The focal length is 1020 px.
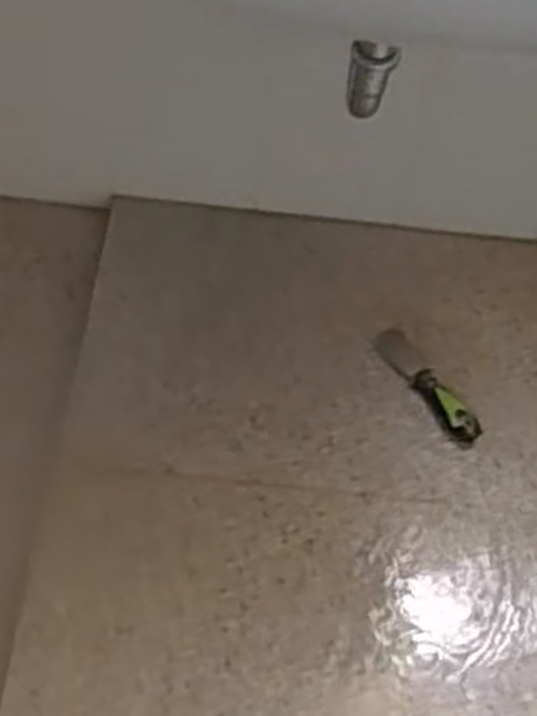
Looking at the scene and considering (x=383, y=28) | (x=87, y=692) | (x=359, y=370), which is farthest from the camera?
(x=359, y=370)

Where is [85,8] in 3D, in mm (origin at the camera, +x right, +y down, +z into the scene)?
(-236, -449, 1277)

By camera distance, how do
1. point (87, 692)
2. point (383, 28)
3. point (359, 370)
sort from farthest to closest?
point (359, 370) → point (87, 692) → point (383, 28)

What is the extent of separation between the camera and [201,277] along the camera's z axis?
54.31 inches

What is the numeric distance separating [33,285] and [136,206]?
180 mm

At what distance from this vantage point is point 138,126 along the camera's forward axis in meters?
1.435

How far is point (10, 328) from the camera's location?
4.602ft

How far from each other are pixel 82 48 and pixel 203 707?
0.823m

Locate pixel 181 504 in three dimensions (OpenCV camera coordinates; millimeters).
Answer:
(-100, 167, 1215)

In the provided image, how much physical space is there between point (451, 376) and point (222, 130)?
46.2cm

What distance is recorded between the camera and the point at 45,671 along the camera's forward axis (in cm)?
111.7

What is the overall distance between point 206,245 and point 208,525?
40.2cm

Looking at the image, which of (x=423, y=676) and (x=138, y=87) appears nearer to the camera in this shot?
(x=423, y=676)

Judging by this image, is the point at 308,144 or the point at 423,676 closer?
the point at 423,676

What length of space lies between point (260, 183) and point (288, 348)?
10.75 inches

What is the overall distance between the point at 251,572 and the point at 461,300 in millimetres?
460

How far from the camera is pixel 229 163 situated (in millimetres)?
1455

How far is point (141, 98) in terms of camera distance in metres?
1.402

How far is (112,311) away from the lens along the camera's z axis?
1347mm

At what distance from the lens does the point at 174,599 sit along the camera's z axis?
1.153 m

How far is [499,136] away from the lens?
4.408ft

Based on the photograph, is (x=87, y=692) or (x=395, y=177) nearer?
(x=87, y=692)

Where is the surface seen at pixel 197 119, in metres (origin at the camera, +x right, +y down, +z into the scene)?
(-0.100, -0.334, 1.410)
